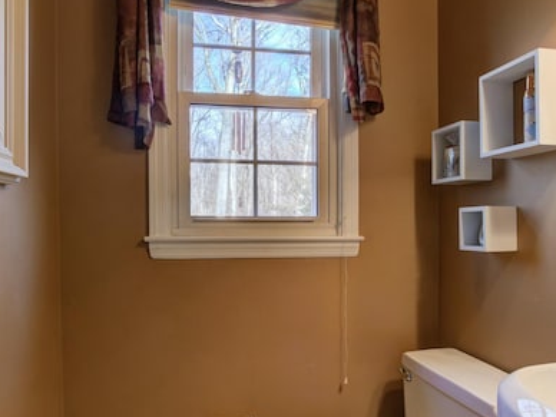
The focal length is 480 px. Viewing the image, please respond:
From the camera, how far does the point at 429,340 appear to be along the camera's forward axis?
1.79m

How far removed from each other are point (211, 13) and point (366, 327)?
4.13 feet

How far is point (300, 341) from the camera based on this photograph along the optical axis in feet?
5.70

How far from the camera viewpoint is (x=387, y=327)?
1775 millimetres

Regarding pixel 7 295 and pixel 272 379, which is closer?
pixel 7 295

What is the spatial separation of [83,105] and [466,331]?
1.51 meters

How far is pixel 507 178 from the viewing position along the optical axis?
138 cm

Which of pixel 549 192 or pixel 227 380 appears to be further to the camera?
pixel 227 380

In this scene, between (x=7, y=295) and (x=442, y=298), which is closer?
(x=7, y=295)

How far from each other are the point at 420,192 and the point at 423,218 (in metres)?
0.10

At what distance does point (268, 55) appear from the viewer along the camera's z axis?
1763 millimetres

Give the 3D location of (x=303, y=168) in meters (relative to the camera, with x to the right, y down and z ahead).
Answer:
(0.10, -0.15, 1.77)

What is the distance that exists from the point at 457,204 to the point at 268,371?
35.7 inches

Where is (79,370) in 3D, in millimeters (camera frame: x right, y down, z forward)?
(-662, 544, 1675)

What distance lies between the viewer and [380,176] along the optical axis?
177 centimetres

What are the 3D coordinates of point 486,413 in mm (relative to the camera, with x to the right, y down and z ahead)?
(517, 506, 1147)

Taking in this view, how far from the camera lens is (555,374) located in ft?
2.85

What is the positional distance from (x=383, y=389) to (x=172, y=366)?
77 cm

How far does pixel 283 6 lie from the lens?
1.67 m

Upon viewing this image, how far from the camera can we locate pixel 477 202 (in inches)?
60.4

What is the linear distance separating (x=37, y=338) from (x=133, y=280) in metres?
0.33
